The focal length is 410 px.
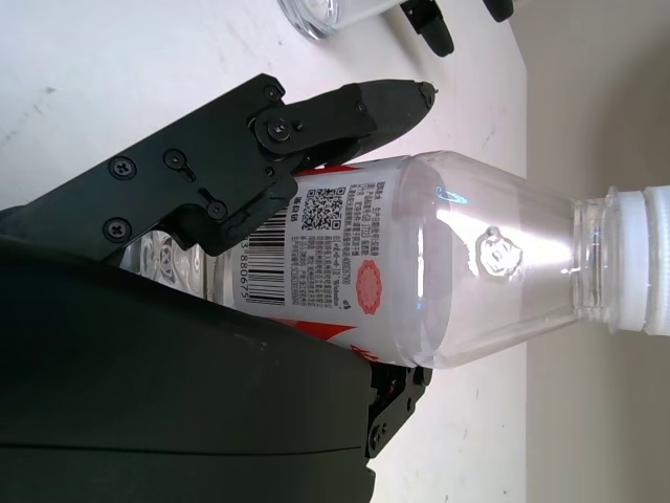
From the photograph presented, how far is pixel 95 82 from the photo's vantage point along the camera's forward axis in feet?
0.517

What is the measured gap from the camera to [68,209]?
2.43 inches

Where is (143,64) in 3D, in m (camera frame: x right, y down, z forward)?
(-0.086, -0.081, 0.175)

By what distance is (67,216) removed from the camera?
62 mm

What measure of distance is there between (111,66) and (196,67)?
0.140 feet

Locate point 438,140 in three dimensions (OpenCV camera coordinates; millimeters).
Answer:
(99, -117, 432)

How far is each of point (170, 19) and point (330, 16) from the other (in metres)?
0.114

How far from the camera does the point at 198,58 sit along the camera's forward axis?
19.8 centimetres

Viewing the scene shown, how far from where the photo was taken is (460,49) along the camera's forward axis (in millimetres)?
510

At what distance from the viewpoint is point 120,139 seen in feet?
0.540

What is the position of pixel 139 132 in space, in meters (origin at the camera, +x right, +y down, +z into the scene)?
(-0.086, -0.050, 0.171)

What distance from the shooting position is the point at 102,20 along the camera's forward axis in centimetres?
16.1

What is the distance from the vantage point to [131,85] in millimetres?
169

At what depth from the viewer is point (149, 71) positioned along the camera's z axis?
17.6 cm
